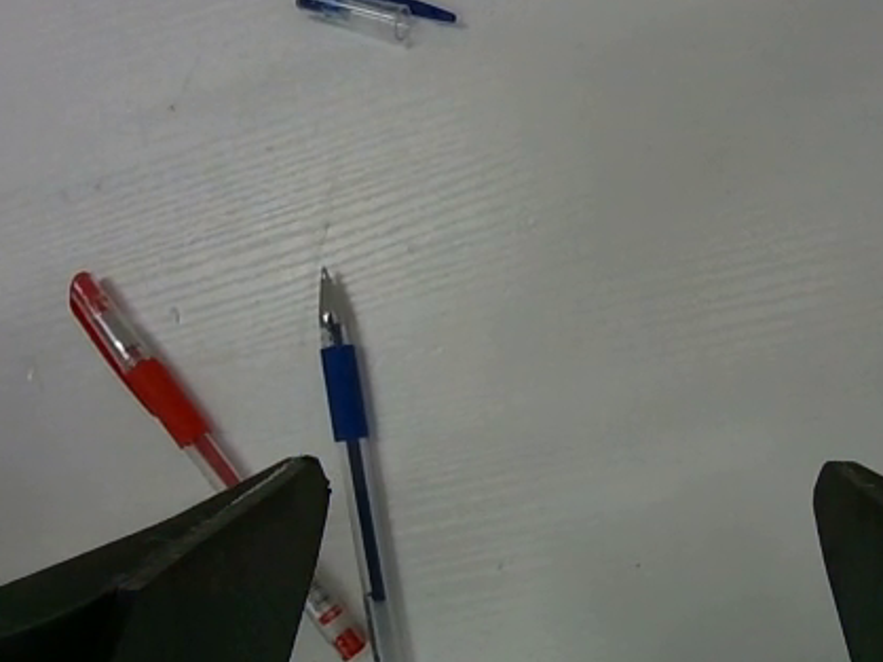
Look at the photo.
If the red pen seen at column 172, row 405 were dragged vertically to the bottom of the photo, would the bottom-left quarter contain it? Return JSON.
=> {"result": "yes"}
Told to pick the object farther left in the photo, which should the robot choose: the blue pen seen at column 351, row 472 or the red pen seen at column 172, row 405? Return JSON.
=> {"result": "the red pen"}
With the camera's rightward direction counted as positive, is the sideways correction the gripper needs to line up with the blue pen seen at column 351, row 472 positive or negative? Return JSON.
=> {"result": "negative"}
